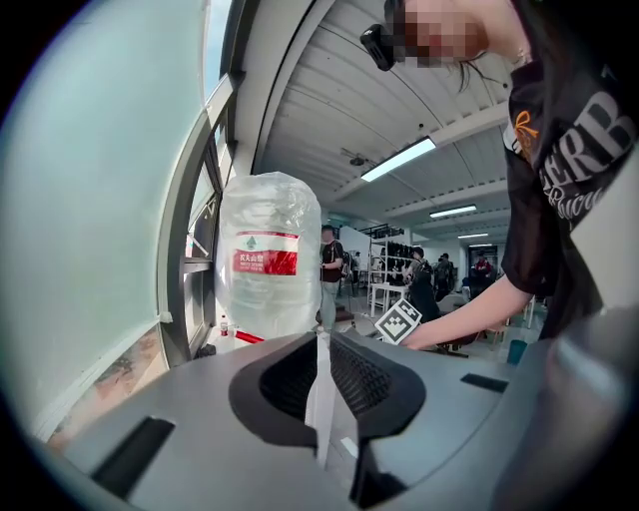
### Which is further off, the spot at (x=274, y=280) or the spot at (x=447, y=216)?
The spot at (x=447, y=216).

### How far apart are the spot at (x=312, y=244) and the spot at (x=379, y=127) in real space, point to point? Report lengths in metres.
2.08 m.

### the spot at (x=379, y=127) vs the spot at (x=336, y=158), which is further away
The spot at (x=336, y=158).

